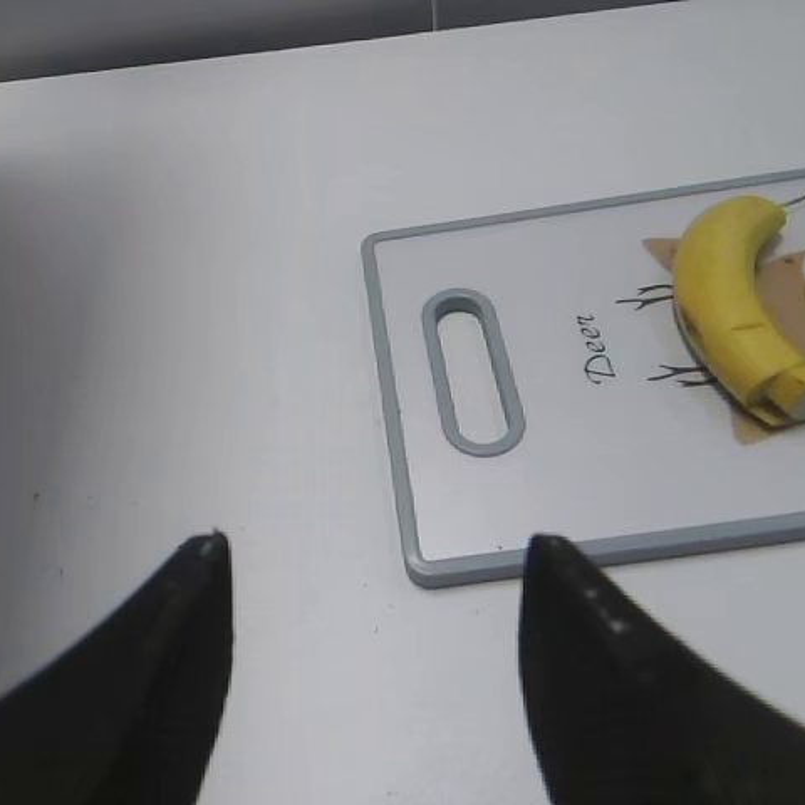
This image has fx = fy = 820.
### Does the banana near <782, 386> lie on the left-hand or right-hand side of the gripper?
Should be right.

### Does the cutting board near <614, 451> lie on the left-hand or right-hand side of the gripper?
Should be right.

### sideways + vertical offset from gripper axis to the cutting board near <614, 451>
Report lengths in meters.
Shift 0.113 meters right and 0.093 meters down.

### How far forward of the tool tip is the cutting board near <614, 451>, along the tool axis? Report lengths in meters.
That'd be 0.244 meters.

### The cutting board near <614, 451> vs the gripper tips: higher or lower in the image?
In the image, the cutting board near <614, 451> appears higher than the gripper tips.

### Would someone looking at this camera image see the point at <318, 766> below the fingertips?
Yes.

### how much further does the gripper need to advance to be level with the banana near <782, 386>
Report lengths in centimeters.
About 23.8 centimeters along the axis.

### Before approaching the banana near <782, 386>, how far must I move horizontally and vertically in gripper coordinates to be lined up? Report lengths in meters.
The gripper should go 0.181 meters right and 0.059 meters down.

